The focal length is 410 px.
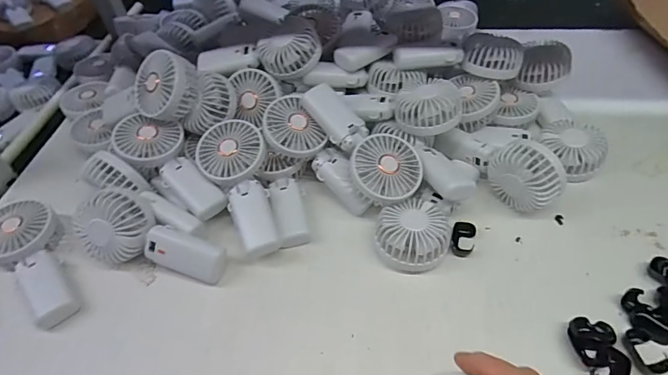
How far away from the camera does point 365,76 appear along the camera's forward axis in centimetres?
61.6

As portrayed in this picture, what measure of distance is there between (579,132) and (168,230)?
55.1cm

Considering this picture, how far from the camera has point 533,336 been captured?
0.42 metres

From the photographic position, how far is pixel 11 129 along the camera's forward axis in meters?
0.76

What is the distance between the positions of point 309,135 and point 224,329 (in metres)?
0.26

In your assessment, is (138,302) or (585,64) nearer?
(138,302)

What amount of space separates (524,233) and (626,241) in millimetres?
119

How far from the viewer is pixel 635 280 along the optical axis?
1.500 ft

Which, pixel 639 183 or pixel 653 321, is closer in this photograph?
pixel 653 321

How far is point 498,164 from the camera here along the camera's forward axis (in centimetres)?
52.5

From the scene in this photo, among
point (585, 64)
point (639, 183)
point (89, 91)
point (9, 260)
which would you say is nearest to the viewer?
point (9, 260)

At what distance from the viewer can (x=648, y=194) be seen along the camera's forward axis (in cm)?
54.6

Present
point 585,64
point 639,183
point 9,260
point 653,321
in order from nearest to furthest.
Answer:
point 653,321, point 9,260, point 639,183, point 585,64

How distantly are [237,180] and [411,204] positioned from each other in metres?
0.22

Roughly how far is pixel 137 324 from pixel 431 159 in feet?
1.32

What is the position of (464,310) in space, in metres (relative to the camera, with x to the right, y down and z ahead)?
(0.143, 0.136, 0.453)

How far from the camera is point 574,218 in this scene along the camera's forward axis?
52.6 cm

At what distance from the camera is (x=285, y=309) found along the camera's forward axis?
45.8cm

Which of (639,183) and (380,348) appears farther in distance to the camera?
(639,183)

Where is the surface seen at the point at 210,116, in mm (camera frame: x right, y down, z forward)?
(-168, -97, 562)

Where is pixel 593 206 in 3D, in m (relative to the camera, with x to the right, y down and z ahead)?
(0.339, 0.024, 0.538)

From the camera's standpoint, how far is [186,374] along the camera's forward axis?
42.5 cm

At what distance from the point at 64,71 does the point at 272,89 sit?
23.08 inches
